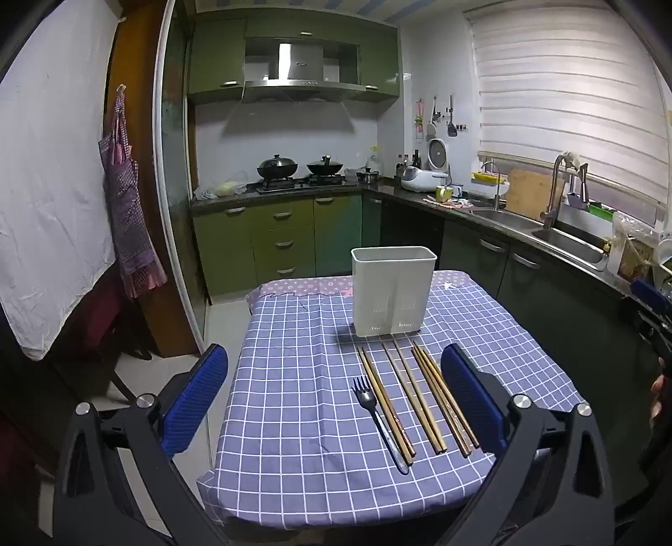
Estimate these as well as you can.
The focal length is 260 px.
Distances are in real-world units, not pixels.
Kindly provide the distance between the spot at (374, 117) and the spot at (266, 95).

1.12 m

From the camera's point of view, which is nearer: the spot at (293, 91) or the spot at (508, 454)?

The spot at (508, 454)

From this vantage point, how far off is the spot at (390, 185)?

2.00 m

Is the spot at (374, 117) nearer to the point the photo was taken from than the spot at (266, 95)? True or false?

False

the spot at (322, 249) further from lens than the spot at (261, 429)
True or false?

True

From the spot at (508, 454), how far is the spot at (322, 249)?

2.01 m

